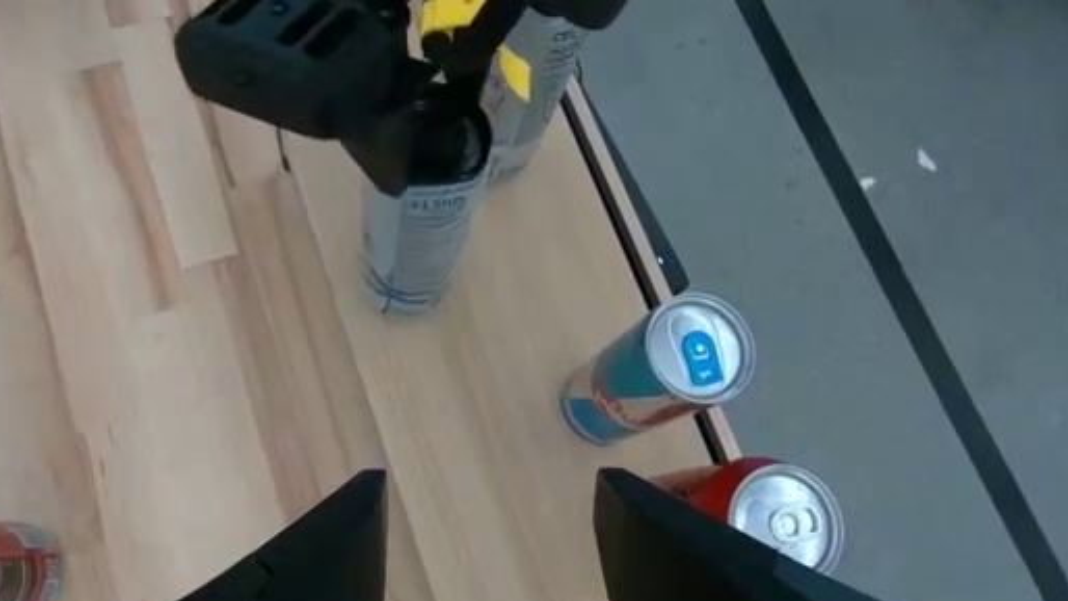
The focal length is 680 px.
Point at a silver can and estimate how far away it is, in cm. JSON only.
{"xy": [784, 502], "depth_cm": 30.3}
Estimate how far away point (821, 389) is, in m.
1.398
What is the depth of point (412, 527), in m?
0.446
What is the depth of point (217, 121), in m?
0.502
